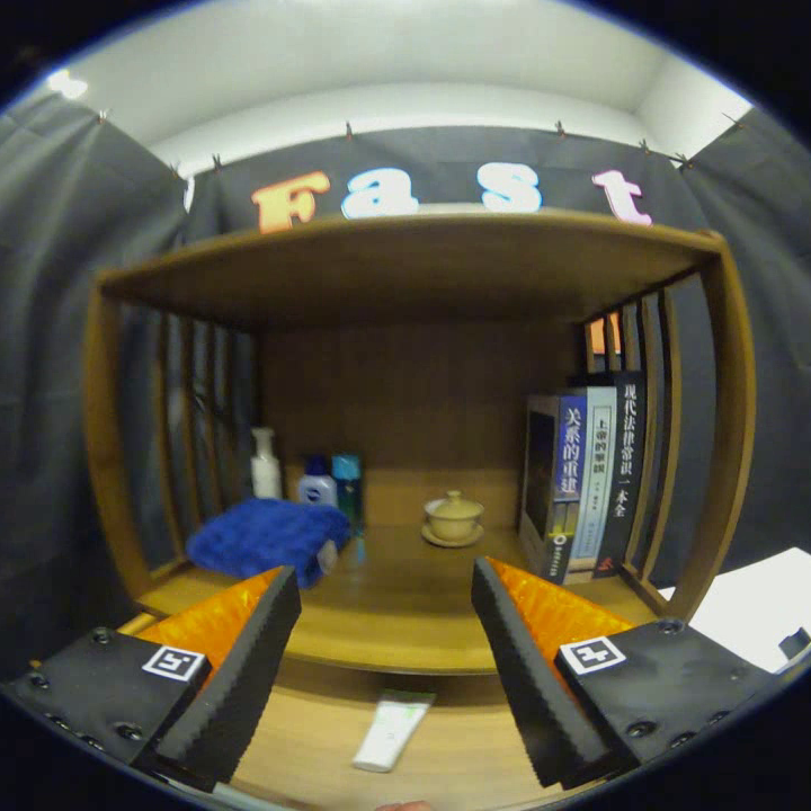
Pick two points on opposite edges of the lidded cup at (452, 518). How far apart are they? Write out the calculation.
Real size: about 8.2 cm
Opposite edges: (426, 518), (483, 520)
Size in pixels = sqrt((483 - 426)^2 + (520 - 518)^2) = 57 px
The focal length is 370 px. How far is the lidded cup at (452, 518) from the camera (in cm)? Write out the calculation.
Distance = focal length * real size / size in pixels = 370 * 8.2 / 57 = 53.2 cm
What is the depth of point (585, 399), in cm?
34.6
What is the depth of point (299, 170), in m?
0.956
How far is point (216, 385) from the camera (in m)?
0.525
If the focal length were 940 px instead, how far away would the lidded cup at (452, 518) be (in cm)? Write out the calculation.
Distance = focal length * real size / size in pixels = 940 * 8.2 / 57 = 135.2 cm
